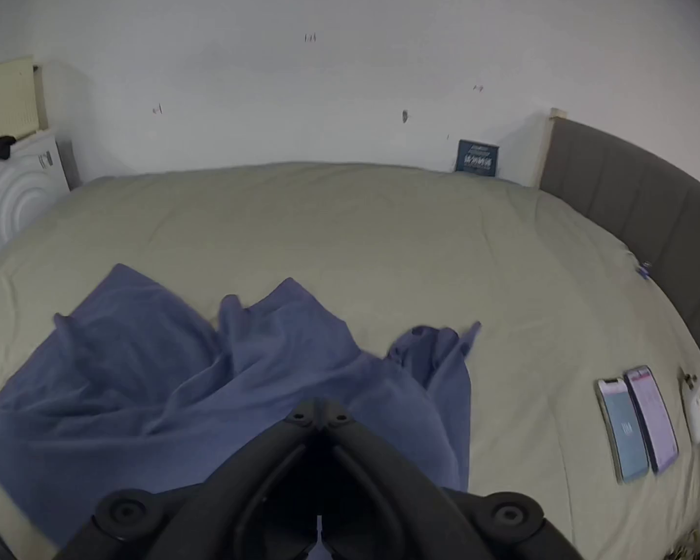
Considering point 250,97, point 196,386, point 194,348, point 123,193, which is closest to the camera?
point 196,386

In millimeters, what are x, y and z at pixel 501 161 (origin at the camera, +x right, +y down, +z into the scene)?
(621, -475, 959)

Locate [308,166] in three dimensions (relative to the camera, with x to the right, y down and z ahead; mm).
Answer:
(-131, -372, 853)

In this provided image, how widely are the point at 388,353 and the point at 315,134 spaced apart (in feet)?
2.921

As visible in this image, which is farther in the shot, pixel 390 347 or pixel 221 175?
pixel 221 175

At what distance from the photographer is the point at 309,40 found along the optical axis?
70.7 cm

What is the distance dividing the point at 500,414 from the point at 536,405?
0.171 ft

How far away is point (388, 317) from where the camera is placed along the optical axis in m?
0.333

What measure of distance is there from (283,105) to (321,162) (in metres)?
0.259

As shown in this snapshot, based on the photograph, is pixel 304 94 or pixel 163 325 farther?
pixel 304 94

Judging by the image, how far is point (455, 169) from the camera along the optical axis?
994 mm

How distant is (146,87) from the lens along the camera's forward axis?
2.396 ft

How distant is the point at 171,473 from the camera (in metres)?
0.151

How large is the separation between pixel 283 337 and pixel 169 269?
0.258m

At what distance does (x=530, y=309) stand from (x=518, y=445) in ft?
0.685

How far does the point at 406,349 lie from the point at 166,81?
1228mm

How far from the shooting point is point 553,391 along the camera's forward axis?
0.255 m

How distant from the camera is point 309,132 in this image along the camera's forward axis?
0.911m

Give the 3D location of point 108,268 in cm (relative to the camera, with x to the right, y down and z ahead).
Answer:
(-43.0, -2.2, 36.9)

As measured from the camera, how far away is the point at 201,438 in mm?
177

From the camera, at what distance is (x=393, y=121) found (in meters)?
0.891

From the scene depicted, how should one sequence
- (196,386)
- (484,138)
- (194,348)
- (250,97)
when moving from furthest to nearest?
(484,138) > (250,97) > (194,348) > (196,386)

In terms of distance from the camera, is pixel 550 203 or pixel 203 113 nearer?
pixel 550 203
